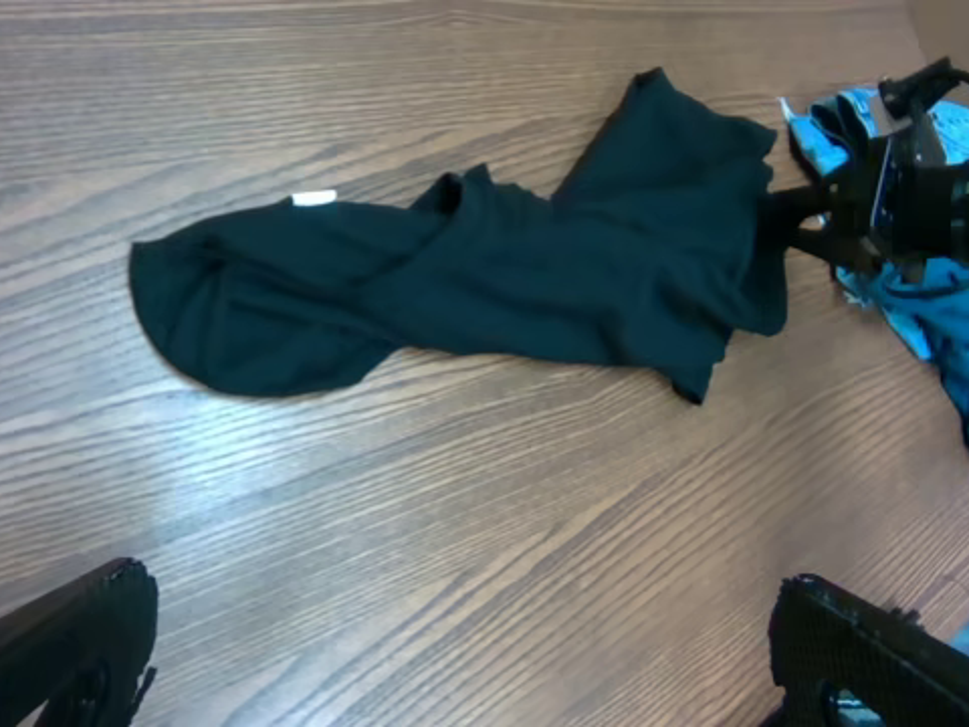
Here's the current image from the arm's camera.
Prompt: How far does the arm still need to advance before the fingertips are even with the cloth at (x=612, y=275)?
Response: 380 mm

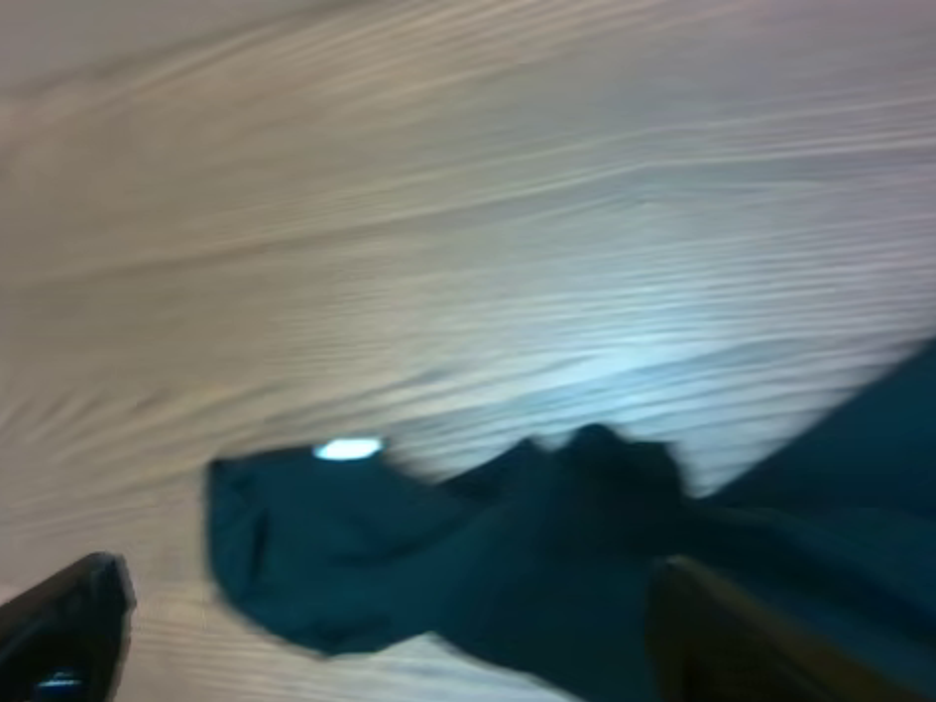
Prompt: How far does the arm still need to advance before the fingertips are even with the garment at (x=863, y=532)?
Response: 137 mm

